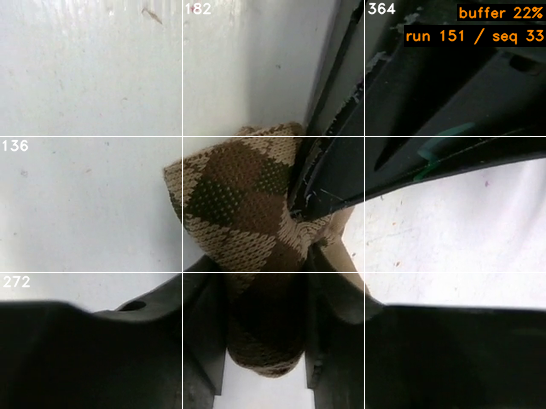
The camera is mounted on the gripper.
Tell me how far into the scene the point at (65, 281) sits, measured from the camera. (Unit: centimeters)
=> 14.2 cm
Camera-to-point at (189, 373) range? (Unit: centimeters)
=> 6.4 cm
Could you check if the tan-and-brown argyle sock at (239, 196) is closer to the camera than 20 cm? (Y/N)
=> Y
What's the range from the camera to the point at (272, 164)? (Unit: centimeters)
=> 10.6 cm
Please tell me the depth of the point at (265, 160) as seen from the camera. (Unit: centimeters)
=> 10.5 cm
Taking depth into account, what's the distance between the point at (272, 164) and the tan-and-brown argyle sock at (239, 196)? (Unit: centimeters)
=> 1.4 cm
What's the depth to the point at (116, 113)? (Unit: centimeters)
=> 12.2 cm
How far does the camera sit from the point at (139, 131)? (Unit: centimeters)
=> 12.7 cm
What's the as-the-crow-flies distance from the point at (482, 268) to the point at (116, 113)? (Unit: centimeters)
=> 22.6 cm
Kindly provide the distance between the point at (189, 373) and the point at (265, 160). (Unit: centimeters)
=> 6.3 cm
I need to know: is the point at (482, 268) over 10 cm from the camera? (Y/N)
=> Y
